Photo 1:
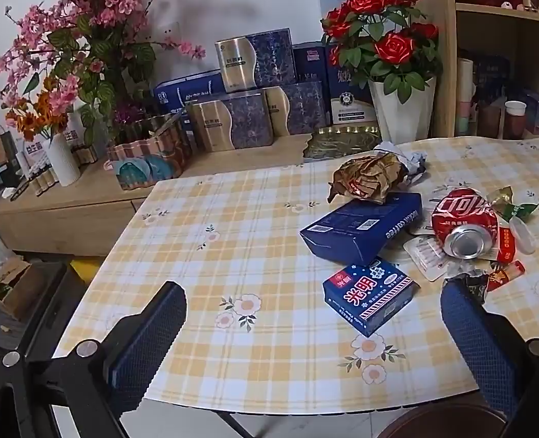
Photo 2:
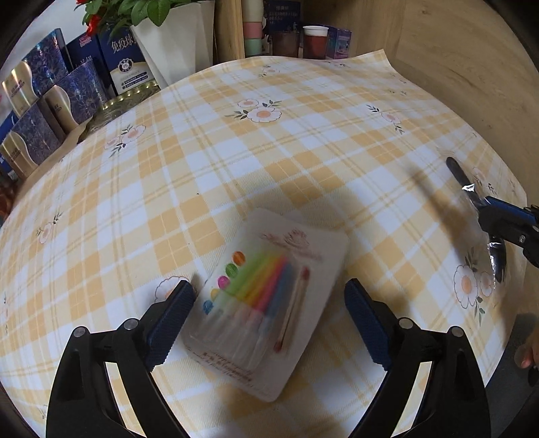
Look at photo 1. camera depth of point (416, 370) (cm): 29.3
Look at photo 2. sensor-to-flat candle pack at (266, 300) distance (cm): 11.5
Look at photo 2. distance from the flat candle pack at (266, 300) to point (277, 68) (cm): 38.8
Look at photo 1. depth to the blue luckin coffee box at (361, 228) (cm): 39.1
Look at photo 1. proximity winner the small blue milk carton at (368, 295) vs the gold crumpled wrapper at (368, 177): small blue milk carton
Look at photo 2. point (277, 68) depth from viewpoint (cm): 30.9
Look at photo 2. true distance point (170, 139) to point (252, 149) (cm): 9.8
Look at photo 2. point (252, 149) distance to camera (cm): 18.2
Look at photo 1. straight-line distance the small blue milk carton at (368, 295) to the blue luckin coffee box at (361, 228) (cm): 8.8
